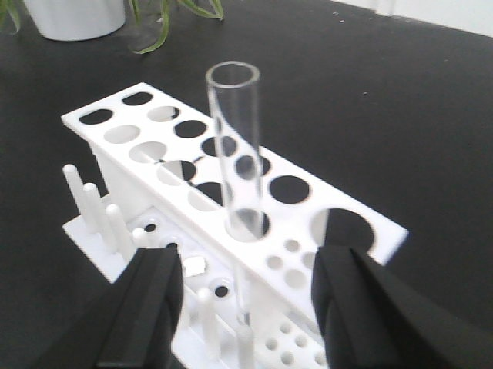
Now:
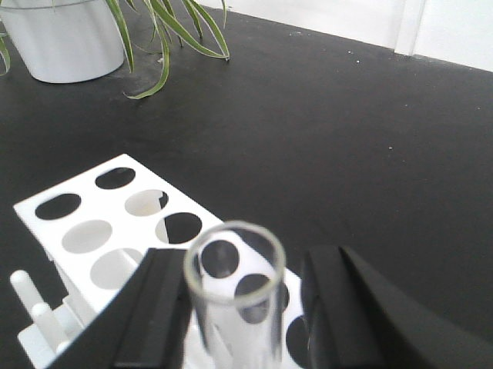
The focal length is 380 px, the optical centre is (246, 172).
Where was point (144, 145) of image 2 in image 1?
hidden
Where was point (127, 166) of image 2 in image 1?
[145, 91]
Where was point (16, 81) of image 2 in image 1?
[26, 40]
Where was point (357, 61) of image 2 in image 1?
[341, 21]
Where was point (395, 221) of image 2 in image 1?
[363, 146]
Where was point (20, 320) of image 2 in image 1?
[62, 217]
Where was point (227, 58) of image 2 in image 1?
[221, 18]
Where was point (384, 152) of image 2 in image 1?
[359, 96]
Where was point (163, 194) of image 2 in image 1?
[175, 109]
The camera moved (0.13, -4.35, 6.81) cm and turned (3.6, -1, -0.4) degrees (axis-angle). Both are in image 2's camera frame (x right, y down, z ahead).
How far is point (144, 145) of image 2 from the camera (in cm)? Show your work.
Match in image 1: hidden, so can't triangulate
Estimated depth ≈ 44.0 cm
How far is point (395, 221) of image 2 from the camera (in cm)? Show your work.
Match in image 1: (363, 146)
Lens distortion: small
Without the rotation = (363, 146) rotated by (-3.6, 1, 0.4) degrees = (370, 171)
Shift in y = 171 - 221 = -50 px
Pixels from centre = 171 - 172 = -1 px
Depth = (focal length · move down - pixels from centre · move ahead) / shift = (380 · (-4.35) - (-1) · 6.81) / (-50) = (-1653 - (-6.81)) / (-50) = -1646.19 / (-50) = 32.9 cm
